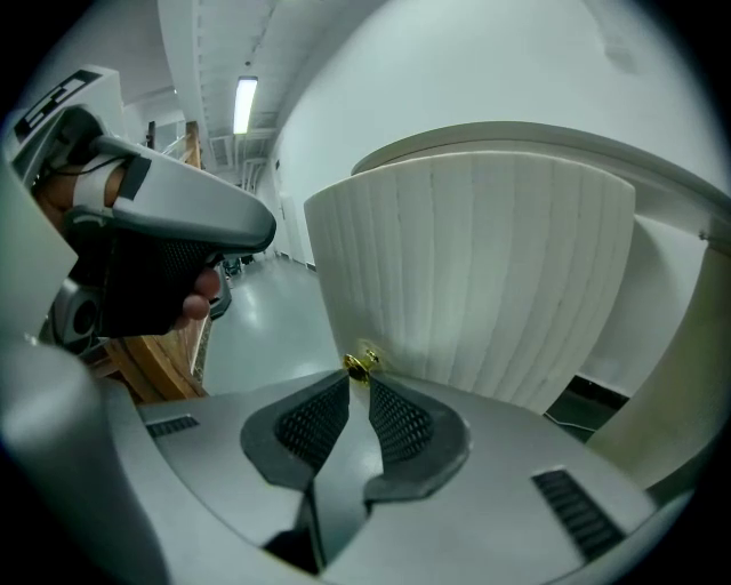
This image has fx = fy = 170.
Q1. Seen from the camera, which is farther off, pixel 295,147 or pixel 275,253?
[1] pixel 275,253
[2] pixel 295,147
A1. 1

Q2. What distance is pixel 310,283 from the camera at?
[1] 413 cm
[2] 216 cm
A2. 2

Q3. does pixel 230,342 exceed 200 cm in distance from the camera
[1] Yes
[2] No
A3. 2

